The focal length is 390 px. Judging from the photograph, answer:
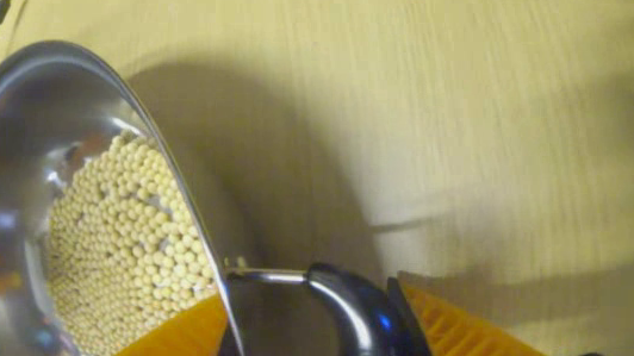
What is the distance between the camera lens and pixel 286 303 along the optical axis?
170 mm

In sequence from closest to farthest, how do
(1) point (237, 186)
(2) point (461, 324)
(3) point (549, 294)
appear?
(2) point (461, 324), (3) point (549, 294), (1) point (237, 186)

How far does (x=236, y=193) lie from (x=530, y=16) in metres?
0.168

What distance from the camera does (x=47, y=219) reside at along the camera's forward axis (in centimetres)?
24.0

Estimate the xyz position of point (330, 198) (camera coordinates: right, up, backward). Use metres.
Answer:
(0.006, -0.010, -0.168)

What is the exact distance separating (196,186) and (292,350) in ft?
0.355

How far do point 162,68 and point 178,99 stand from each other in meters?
0.029

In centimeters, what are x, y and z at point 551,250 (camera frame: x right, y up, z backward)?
(9.5, -3.6, -13.3)

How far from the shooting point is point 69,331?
0.229 m

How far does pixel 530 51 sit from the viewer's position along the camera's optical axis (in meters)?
0.137

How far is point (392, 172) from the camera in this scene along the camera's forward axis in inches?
6.24

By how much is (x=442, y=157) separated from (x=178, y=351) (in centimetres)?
12.6

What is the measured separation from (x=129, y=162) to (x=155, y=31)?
98mm

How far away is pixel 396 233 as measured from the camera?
15.7 centimetres

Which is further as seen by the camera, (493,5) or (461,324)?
(493,5)

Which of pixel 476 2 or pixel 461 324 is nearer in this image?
pixel 461 324

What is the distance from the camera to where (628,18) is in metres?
0.116

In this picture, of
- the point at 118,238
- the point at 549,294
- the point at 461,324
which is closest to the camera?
the point at 461,324

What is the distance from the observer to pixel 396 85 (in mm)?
159

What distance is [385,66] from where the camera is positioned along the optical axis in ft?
0.527

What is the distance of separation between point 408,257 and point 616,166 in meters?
0.100

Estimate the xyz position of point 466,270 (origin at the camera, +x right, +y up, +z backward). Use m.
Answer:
(0.061, -0.045, -0.146)

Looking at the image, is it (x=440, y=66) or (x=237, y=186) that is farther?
(x=237, y=186)
